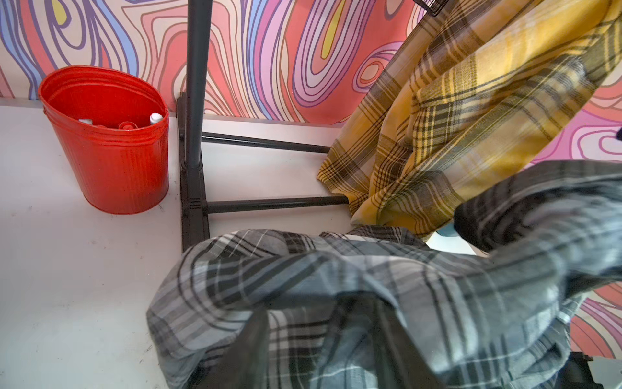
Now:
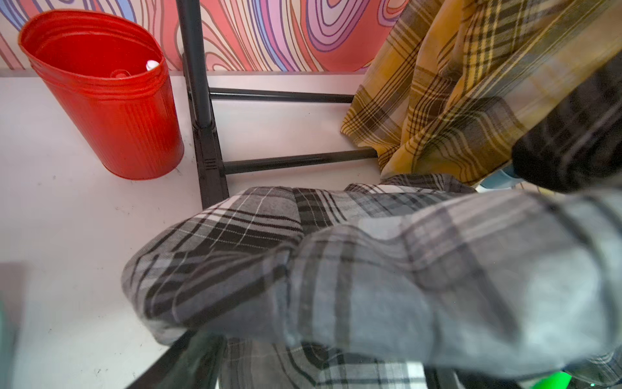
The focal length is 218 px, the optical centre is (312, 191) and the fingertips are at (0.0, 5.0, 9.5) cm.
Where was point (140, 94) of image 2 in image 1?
[141, 143]
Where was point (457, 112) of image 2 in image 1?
[410, 179]
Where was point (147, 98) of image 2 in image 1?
[147, 145]
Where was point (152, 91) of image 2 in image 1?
[152, 140]
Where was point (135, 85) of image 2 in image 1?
[140, 135]
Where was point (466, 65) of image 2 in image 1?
[415, 146]
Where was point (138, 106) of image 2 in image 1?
[137, 152]
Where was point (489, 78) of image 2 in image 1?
[431, 158]
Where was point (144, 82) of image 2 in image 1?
[148, 133]
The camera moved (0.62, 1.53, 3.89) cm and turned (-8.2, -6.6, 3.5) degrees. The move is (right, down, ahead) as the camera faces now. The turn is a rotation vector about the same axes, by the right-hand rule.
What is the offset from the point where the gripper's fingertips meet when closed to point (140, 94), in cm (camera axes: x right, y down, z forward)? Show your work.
Match in image 1: (141, 143)
Lens distortion: small
Corrected for the turn = (141, 143) rotated by (8.2, 6.6, -3.5) degrees = (170, 124)
Parallax in x = 170 - 140 = 30 px
Pixels from centre = 170 - 312 = -142 px
Depth = (focal length * move right - pixels from centre * move ahead) / parallax = (218 * 0.62 - (-142) * 3.89) / 30 = (135.16 - (-552.38)) / 30 = 687.54 / 30 = 22.9 cm
Right of the camera ≈ -18.2 cm
Down from the camera ≈ -9.6 cm
From the fingertips = (right, down, depth) - fingertips = (-18.2, -9.6, 22.9) - (0.0, 5.0, 9.5) = (-18.2, -14.6, 13.4) cm
Would closing now pinch that exact spot? no
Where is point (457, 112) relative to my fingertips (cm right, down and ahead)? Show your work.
Match in image 1: (410, 179)
Lens distortion: small, but non-square pixels can throw off triangulation
Depth ≈ 25.3 cm
Right of the camera ≈ 16.9 cm
Down from the camera ≈ -8.7 cm
From the fingertips = (right, down, depth) - fingertips = (16.9, -8.7, 25.3) - (0.0, 5.0, 9.5) = (16.9, -13.7, 15.8) cm
Would closing now pinch that exact spot? no
